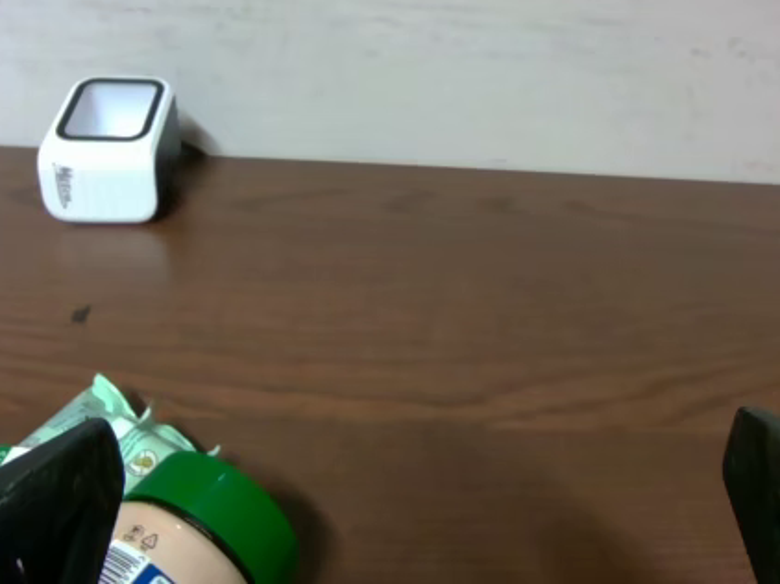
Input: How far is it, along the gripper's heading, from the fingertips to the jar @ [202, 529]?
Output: 68 millimeters
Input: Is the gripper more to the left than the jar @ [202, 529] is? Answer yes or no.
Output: No
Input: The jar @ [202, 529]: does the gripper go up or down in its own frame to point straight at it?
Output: Down
